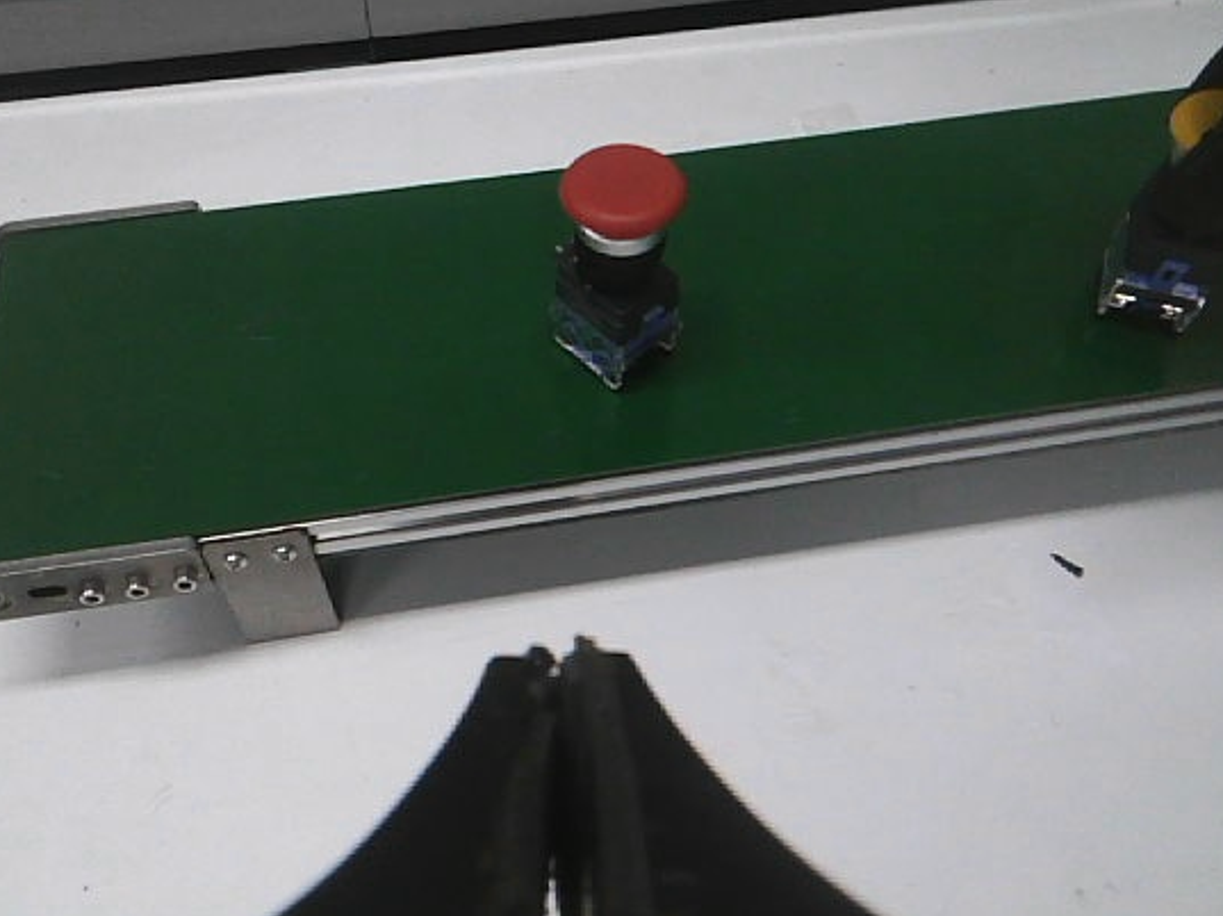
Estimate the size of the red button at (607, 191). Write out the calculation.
Actual size ≈ 3.9 cm
Edge pixels: (561, 191), (686, 191)
Size in the image = 686 - 561 = 125 px
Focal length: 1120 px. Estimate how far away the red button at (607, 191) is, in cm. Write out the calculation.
Depth = focal length × actual size / size in the image = 1120 × 3.9 / 125 = 34.9 cm
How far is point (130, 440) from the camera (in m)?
0.379
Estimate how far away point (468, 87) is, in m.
0.598
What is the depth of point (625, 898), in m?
0.068
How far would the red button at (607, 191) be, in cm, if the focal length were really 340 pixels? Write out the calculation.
Depth = focal length × actual size / size in the image = 340 × 3.9 / 125 = 10.6 cm
